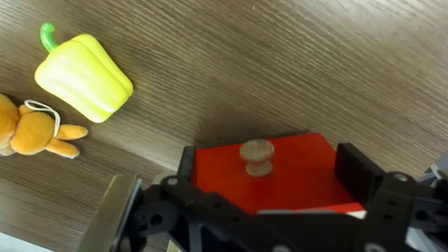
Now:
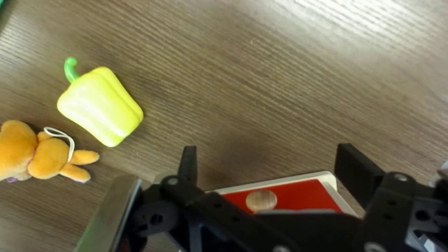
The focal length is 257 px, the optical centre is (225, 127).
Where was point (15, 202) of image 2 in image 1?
[5, 177]
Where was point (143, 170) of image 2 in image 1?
[135, 145]
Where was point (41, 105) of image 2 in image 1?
[21, 75]
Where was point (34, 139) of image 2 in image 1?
[15, 113]
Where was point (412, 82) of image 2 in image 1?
[430, 55]
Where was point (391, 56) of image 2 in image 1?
[411, 25]
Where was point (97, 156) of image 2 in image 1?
[85, 132]
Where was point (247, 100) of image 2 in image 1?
[247, 74]
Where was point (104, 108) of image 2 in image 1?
[88, 81]
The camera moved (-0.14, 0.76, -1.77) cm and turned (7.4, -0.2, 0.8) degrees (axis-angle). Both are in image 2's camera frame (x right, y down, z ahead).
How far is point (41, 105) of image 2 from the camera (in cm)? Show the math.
In image 1: (21, 75)
Lens distortion: small
With the camera's turn undone = (21, 75) rotated by (-7.4, 0.2, -0.8) degrees = (25, 112)
Parallax in x = 25 - 41 = -16 px
Pixels from centre = 25 - 225 = -200 px
Depth = (focal length * move right - pixels from centre * move ahead) / parallax = (257 * (-0.14) - (-200) * (-1.77)) / (-16) = (-35.98 - 354) / (-16) = -389.98 / (-16) = 24.4 cm
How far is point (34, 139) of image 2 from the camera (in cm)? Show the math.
In image 1: (15, 113)
Lens distortion: small
With the camera's turn undone = (15, 113) rotated by (-7.4, 0.2, -0.8) degrees = (16, 149)
Parallax in x = 16 - 34 = -18 px
Pixels from centre = 16 - 225 = -209 px
Depth = (focal length * move right - pixels from centre * move ahead) / parallax = (257 * (-0.14) - (-209) * (-1.77)) / (-18) = (-35.98 - 369.93) / (-18) = -405.91 / (-18) = 22.6 cm
